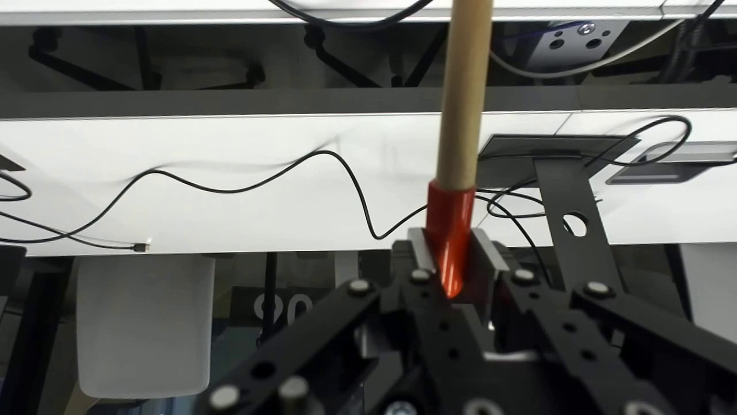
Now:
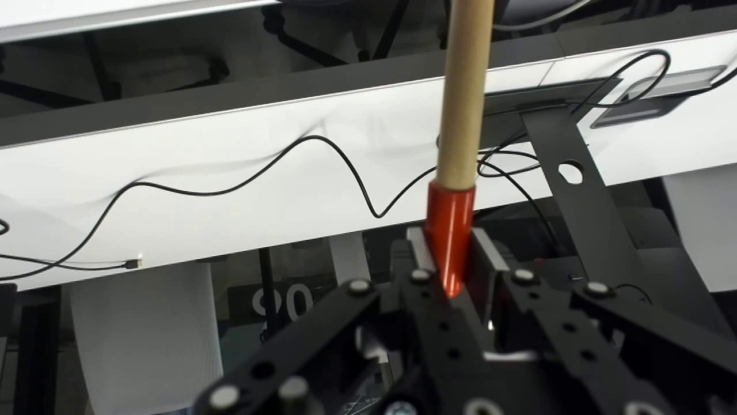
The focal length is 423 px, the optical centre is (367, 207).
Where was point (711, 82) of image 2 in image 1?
[734, 156]
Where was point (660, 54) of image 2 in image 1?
[681, 121]
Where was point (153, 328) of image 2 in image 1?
[150, 314]
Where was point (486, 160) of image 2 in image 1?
[496, 200]
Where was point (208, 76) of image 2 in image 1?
[245, 80]
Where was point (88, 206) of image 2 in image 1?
[107, 185]
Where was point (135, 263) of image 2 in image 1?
[143, 246]
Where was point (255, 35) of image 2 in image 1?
[296, 48]
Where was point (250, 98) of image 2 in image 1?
[272, 106]
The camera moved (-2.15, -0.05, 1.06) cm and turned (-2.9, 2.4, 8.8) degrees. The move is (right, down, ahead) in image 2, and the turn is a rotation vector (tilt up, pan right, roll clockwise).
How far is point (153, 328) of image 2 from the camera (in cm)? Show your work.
Match in image 1: (150, 314)
Lens distortion: small
Without the rotation = (150, 314) rotated by (2.9, -2.4, -8.8) degrees = (148, 327)
Disparity in x = 148 − 153 = -5 px, too small to triangulate
Depth by eye ≈ 142.2 cm
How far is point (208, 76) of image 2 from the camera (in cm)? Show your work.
Match in image 1: (245, 80)
Lens distortion: small
Without the rotation = (245, 80) rotated by (2.9, -2.4, -8.8) degrees = (203, 77)
Disparity in x = 203 − 208 = -5 px, too small to triangulate
Depth by eye ≈ 155.9 cm
